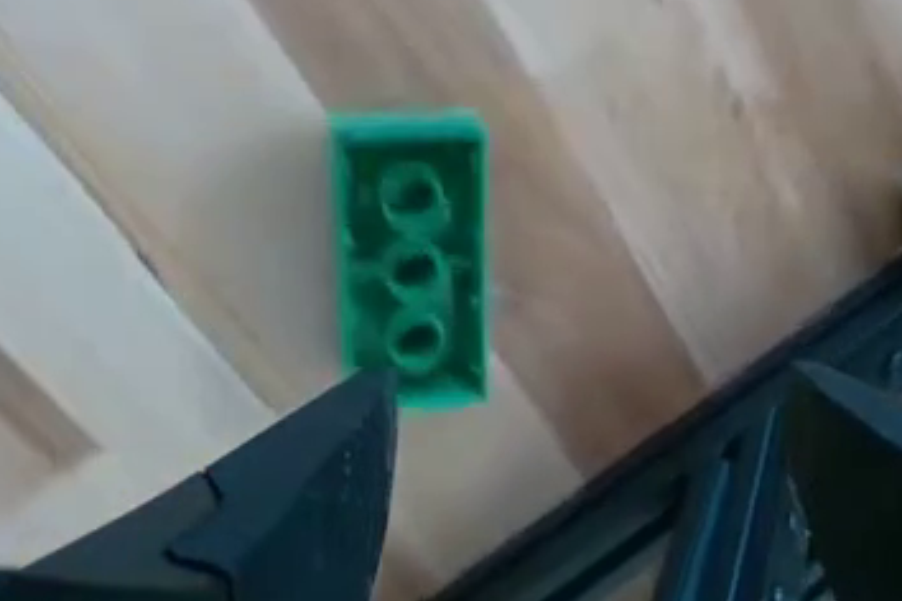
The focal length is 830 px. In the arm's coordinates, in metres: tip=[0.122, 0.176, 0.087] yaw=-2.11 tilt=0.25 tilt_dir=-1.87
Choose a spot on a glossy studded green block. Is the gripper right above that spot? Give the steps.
Glossy studded green block: at (411, 156)
Spot straight below the gripper: (479, 235)
Error right in the image ≈ -0.014 m
Error up in the image ≈ 0.018 m
Image right, in the arm's axes = (cos(yaw), sin(yaw)) = (cos(-2.11), sin(-2.11)) = (-0.513, -0.858)
Image up, in the arm's axes = (-sin(yaw), cos(yaw)) = (0.858, -0.513)
Move = error right · image right + error up · image up = -0.014 · (-0.513, -0.858) + 0.018 · (0.858, -0.513) = (0.023, 0.003) m
New position = tip + move = (0.122, 0.176) + (0.023, 0.003) = (0.145, 0.179) m
Length of the move = √(0.023² + 0.003²) = 0.023 m
Lined up (within 0.02 m)? 0.023 ≥ 0.02, so no
